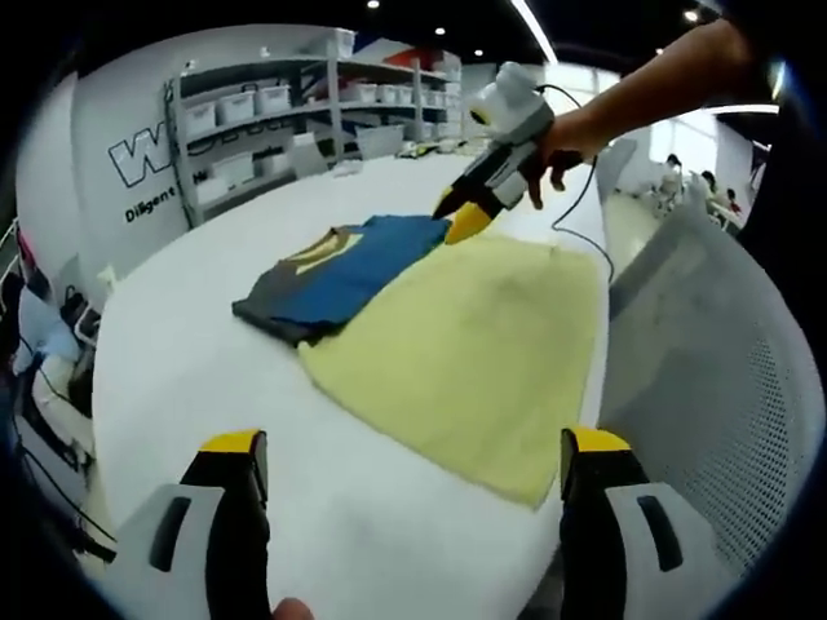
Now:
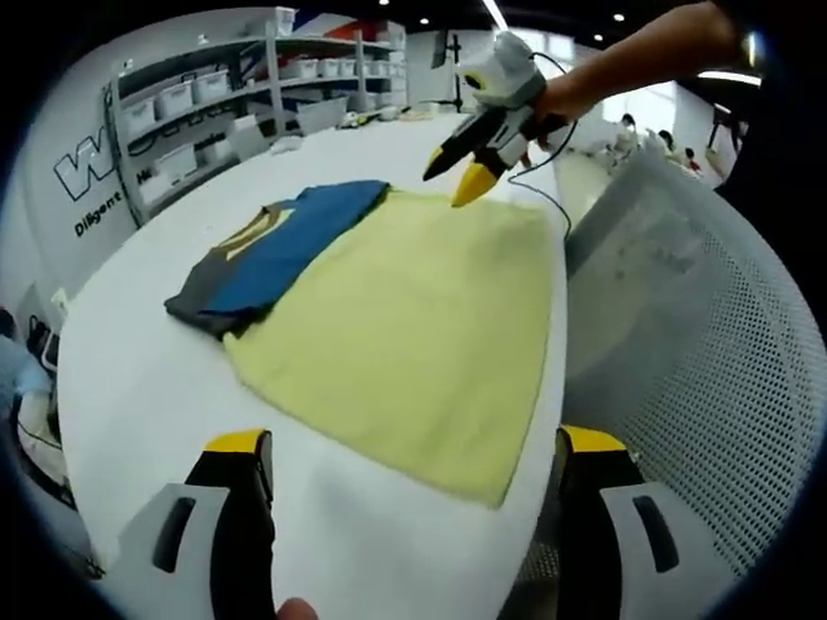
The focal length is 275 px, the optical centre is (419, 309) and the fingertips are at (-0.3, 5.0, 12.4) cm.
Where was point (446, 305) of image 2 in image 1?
[502, 335]
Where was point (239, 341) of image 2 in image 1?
[313, 350]
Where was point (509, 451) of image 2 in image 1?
[550, 460]
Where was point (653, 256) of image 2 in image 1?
[692, 301]
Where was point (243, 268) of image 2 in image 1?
[314, 283]
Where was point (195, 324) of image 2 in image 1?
[266, 329]
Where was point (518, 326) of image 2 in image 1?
[564, 358]
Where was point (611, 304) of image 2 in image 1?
[646, 345]
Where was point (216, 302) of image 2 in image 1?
[288, 311]
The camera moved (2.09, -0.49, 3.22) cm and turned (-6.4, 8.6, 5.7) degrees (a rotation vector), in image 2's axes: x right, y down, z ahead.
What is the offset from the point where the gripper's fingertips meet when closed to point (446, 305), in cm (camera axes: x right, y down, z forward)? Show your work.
Match in image 1: (502, 335)
Lens distortion: too large to triangulate
Estimated depth ~ 22.9 cm
Right of the camera = (x - centre x) * depth / focal length = (446 - 419) * 22.9 / 275 = 2.2 cm
Down from the camera = (y - centre y) * depth / focal length = (305 - 309) * 22.9 / 275 = -0.3 cm
Offset = (right, down, depth) - fingertips = (2.2, -0.3, 22.9) - (-0.3, 5.0, 12.4) = (2.5, -5.3, 10.5) cm
If I closed now, would that point be between the fingertips? no
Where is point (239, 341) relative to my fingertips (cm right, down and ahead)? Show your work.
Match in image 1: (313, 350)
Lens distortion: too large to triangulate
Estimated depth ~ 19.8 cm
Right of the camera ~ -15.3 cm
Down from the camera ~ 2.8 cm
Offset = (right, down, depth) - fingertips = (-15.3, 2.8, 19.8) - (-0.3, 5.0, 12.4) = (-15.0, -2.2, 7.4) cm
If I closed now, would that point be between the fingertips? no
